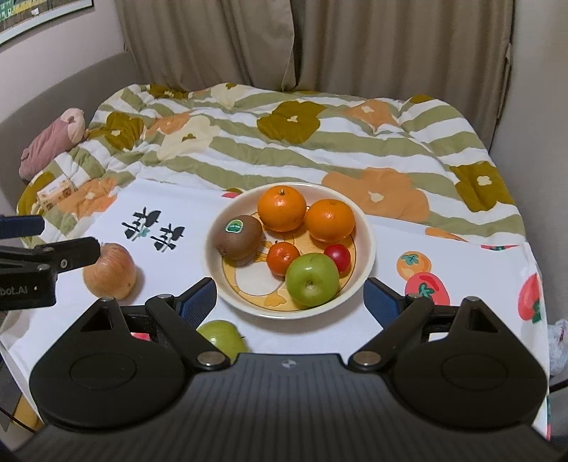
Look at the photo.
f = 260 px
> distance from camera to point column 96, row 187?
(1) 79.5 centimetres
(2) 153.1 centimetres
(1)
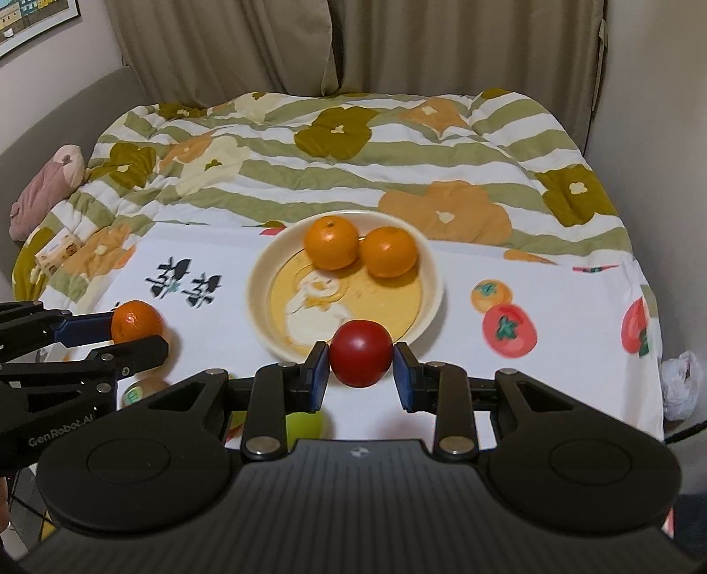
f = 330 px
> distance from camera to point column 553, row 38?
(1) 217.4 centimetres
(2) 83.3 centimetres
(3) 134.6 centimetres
(2)
